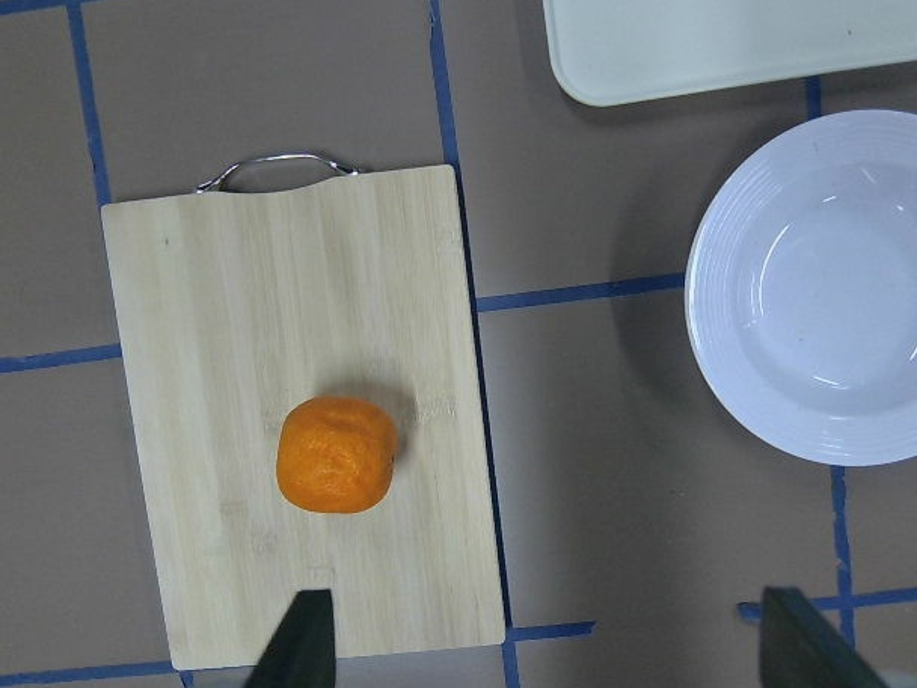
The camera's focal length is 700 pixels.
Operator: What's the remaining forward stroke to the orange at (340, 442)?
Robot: 0.254 meters
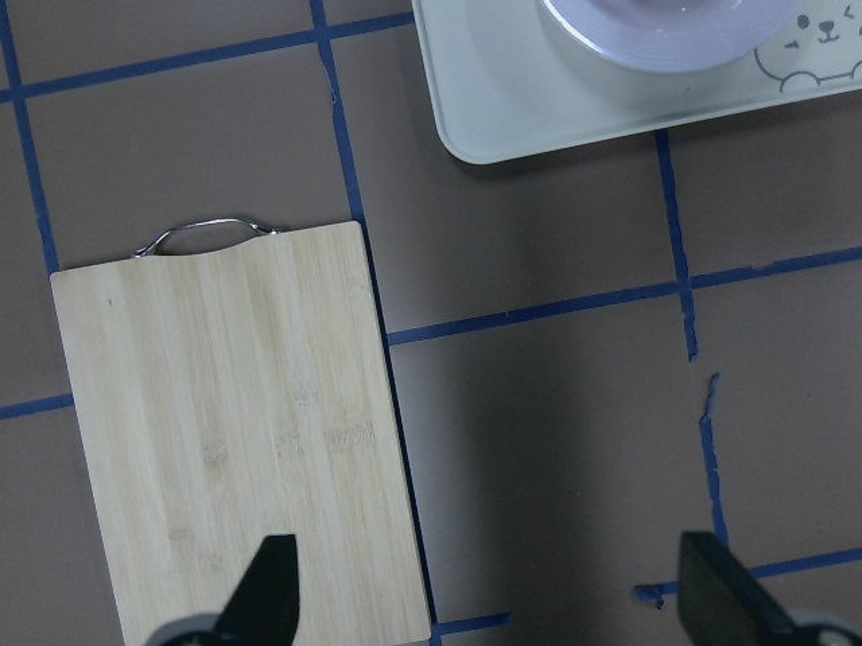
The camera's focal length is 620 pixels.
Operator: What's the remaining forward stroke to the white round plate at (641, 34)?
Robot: 0.341 meters
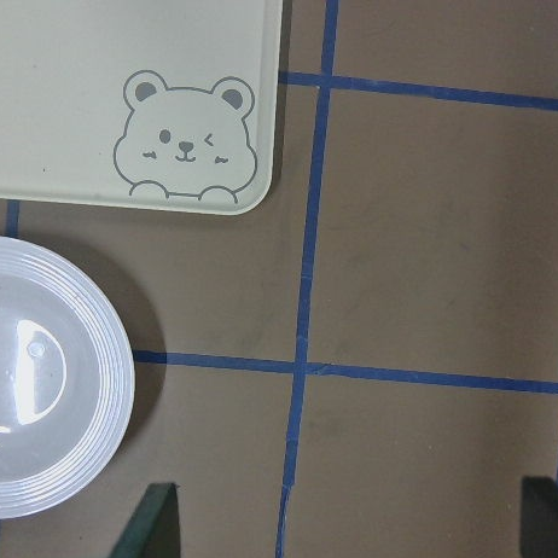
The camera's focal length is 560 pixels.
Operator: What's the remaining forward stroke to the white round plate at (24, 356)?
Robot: 0.299 meters
